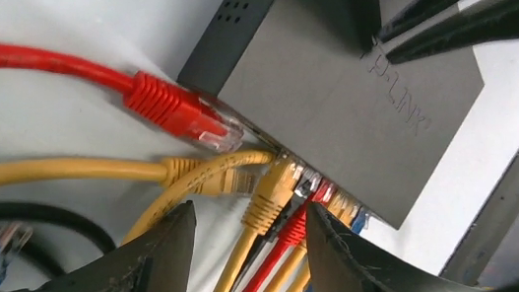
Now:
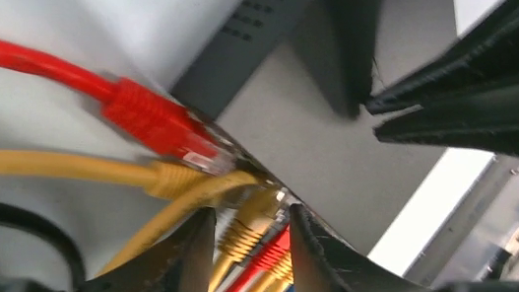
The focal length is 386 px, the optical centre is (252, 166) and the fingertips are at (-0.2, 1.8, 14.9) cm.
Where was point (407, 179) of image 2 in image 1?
[429, 147]
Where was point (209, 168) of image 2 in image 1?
[220, 146]
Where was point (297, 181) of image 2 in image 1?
[310, 148]
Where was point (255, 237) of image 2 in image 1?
[277, 210]
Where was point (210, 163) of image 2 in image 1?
[221, 141]
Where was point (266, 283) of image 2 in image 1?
[298, 259]
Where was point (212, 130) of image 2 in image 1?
[220, 112]
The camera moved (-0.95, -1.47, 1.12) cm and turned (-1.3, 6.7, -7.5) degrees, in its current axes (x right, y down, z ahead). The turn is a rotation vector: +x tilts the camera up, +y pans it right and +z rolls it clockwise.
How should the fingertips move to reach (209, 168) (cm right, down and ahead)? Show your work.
Same point in image 1: (220, 146)
Lens distortion: small
Without the rotation = (220, 146) rotated by (1.3, -6.7, 7.5) degrees = (177, 130)
Parallax in y = 130 − 168 = -38 px
Pixels from centre = 130 − 166 = -36 px
Depth = (focal length × move down − pixels from centre × move ahead) ÷ parallax = (386 × (-1.47) − (-36) × 1.12) ÷ (-38) = (-567.42 − (-40.32)) ÷ (-38) = -527.1 ÷ (-38) = 13.9 cm
Right of the camera = (x − centre x) × depth ÷ focal length = (209 − 252) × 13.9 ÷ 386 = -1.5 cm
Down from the camera = (y − centre y) × depth ÷ focal length = (168 − 166) × 13.9 ÷ 386 = 0.1 cm
Offset = (right, down, depth) − fingertips = (-1.5, 0.1, 13.9) − (-0.2, 1.8, 14.9) = (-1.3, -1.7, -1.0) cm
Between the fingers? no
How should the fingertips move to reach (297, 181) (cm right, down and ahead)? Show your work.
Same point in image 1: (310, 148)
Lens distortion: small
Without the rotation = (310, 148) rotated by (1.3, -6.7, 7.5) degrees = (267, 144)
Parallax in y = 144 − 181 = -37 px
Pixels from centre = 144 − 166 = -22 px
Depth = (focal length × move down − pixels from centre × move ahead) ÷ parallax = (386 × (-1.47) − (-22) × 1.12) ÷ (-37) = (-567.42 − (-24.64)) ÷ (-37) = -542.78 ÷ (-37) = 14.7 cm
Right of the camera = (x − centre x) × depth ÷ focal length = (297 − 252) × 14.7 ÷ 386 = 1.7 cm
Down from the camera = (y − centre y) × depth ÷ focal length = (181 − 166) × 14.7 ÷ 386 = 0.6 cm
Offset = (right, down, depth) − fingertips = (1.7, 0.6, 14.7) − (-0.2, 1.8, 14.9) = (1.9, -1.2, -0.2) cm
Between the fingers? maybe
